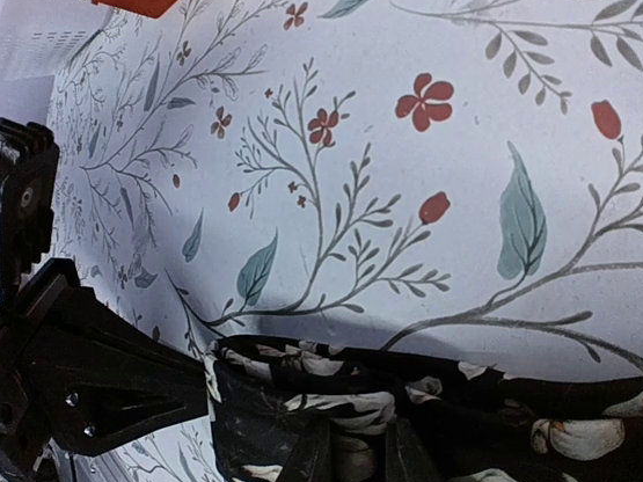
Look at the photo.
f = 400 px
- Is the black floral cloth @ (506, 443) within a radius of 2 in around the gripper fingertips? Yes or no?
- Yes.
